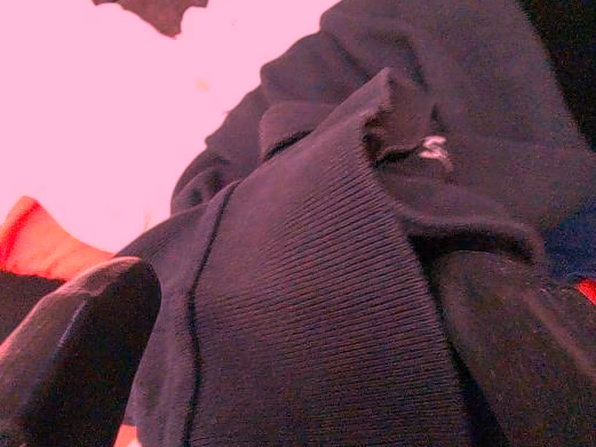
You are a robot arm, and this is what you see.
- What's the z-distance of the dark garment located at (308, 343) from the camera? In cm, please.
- 9.4 cm.
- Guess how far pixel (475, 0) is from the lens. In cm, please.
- 16.4 cm.
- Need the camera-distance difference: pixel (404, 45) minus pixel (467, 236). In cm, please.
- 7.1 cm.
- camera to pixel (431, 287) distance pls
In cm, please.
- 9.7 cm.
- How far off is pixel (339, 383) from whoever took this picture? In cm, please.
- 9.9 cm.
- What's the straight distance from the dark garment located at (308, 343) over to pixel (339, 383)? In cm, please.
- 1.3 cm.
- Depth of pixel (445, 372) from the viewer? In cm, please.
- 8.6 cm.
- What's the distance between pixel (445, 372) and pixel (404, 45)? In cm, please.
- 12.4 cm.
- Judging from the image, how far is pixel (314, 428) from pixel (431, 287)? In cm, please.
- 3.9 cm.
